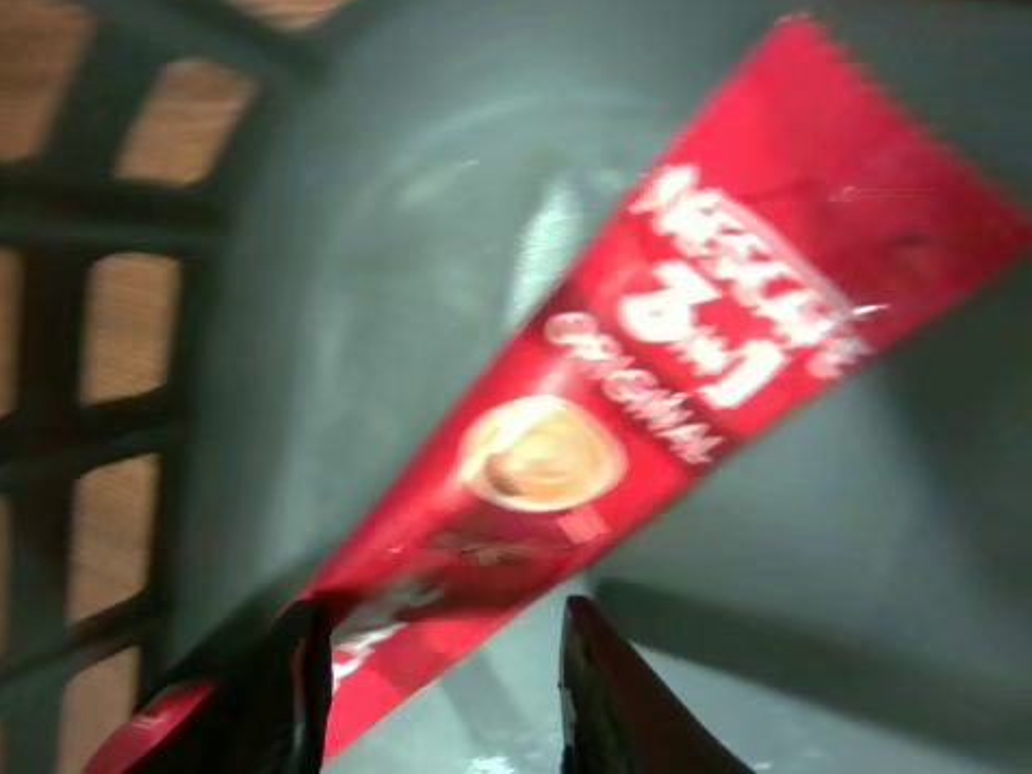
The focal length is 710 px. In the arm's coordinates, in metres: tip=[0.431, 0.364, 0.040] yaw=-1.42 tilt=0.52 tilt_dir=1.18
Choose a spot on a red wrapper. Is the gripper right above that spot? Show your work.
Red wrapper: at (807, 228)
Going straight down, the gripper lands at: (480, 591)
Offset right in the picture ≈ 0.040 m
Offset up in the picture ≈ 0.055 m
Picture right, in the arm's axes = (cos(yaw), sin(yaw)) = (cos(-1.42), sin(-1.42)) = (0.150, -0.989)
Picture up, in the arm's axes = (-sin(yaw), cos(yaw)) = (0.989, 0.150)
Move = offset right · picture right + offset up · picture up = 0.040 · (0.150, -0.989) + 0.055 · (0.989, 0.150) = (0.060, -0.031) m
Goal = tip + move = (0.431, 0.364) + (0.060, -0.031) = (0.491, 0.333) m
Length of the move = √(0.060² + (-0.031)²) = 0.068 m
Lined up (within 0.02 m)? 0.068 ≥ 0.02, so no
